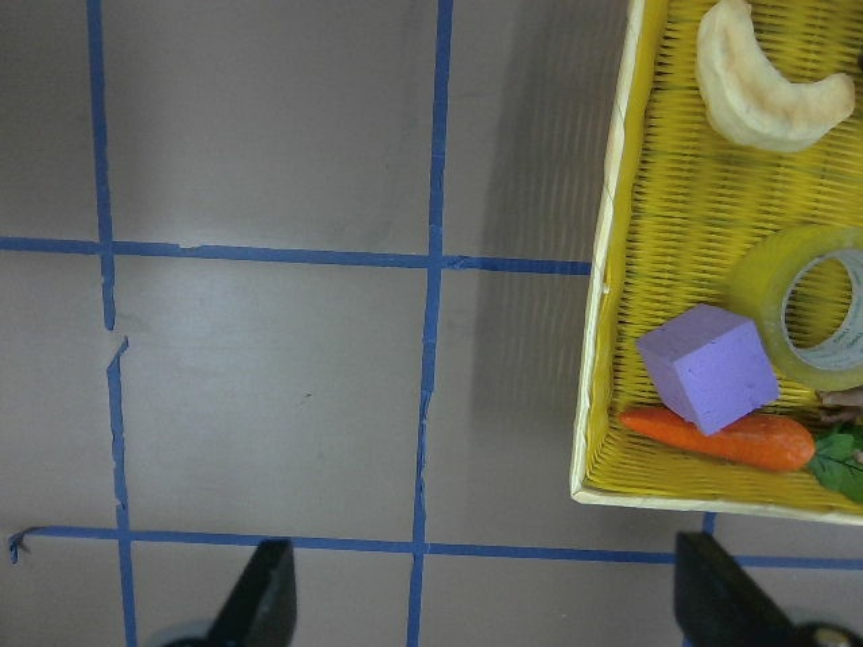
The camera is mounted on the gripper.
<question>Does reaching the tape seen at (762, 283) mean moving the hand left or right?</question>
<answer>right</answer>
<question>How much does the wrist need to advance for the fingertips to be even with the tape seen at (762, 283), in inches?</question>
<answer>11.0</answer>
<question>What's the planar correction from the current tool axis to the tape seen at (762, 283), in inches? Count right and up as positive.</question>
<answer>(8.3, 2.3)</answer>
